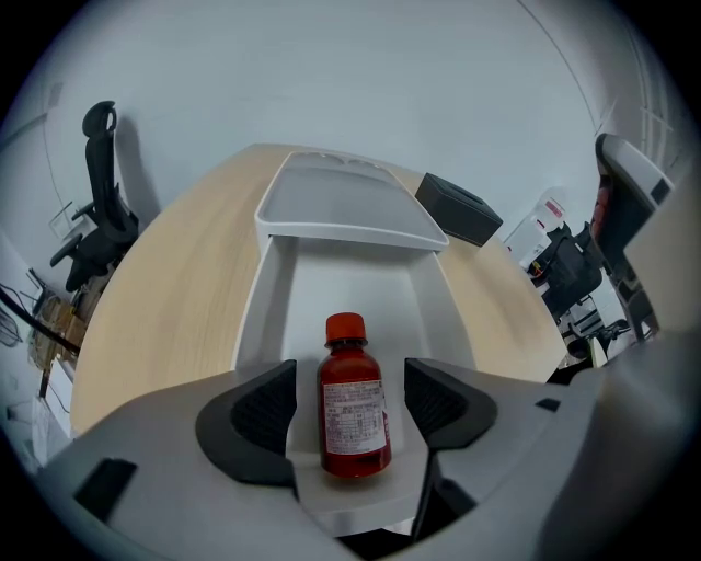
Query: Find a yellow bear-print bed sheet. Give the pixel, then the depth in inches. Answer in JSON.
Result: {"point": null, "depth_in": null}
Query: Looking at this photo, what's the depth of the point at (328, 193) (inches)? Answer in JSON.
Result: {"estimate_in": 6.4}
Query: For this photo, is the white box at pixel (272, 299) or the point at (505, 305) closer to the camera? Answer in JSON.
Result: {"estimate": "white box at pixel (272, 299)"}
Query: is there a small bottle here
Answer in JSON.
Result: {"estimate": true}
